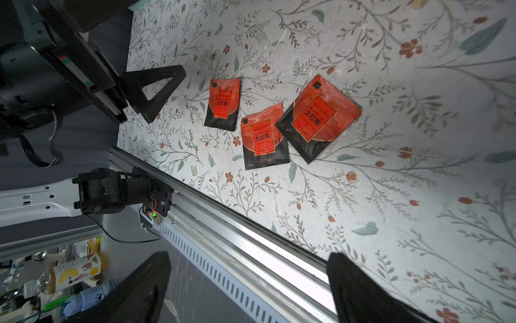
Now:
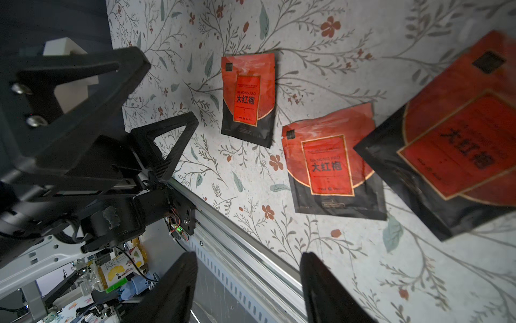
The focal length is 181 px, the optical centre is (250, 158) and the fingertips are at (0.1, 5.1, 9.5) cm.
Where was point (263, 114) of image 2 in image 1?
[231, 111]
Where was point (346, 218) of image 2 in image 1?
[272, 167]
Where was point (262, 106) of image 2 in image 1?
[231, 106]
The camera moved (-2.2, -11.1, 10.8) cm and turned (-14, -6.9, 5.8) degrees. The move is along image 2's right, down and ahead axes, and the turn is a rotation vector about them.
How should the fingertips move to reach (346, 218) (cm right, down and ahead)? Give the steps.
Match in image 1: (272, 167)
Lens distortion: small
With the camera's turn undone = (272, 167) rotated by (14, 6.9, -5.8) degrees = (294, 118)
Parallax in y = 118 - 218 = -100 px
Pixels from centre = 118 - 158 = -40 px
Depth = (focal length × move down - pixels from centre × move ahead) / parallax = (181 × (-11.1) - (-40) × 10.8) / (-100) = (-2009.1 - (-432)) / (-100) = -1577.1 / (-100) = 15.8 cm
Right of the camera ≈ 8.4 cm
Down from the camera ≈ 5.0 cm
Offset = (right, down, depth) - fingertips = (8.4, 5.0, 15.8) - (0.1, 5.1, 9.5) = (8.3, -0.1, 6.3) cm
Would the fingertips close on that exact spot? no
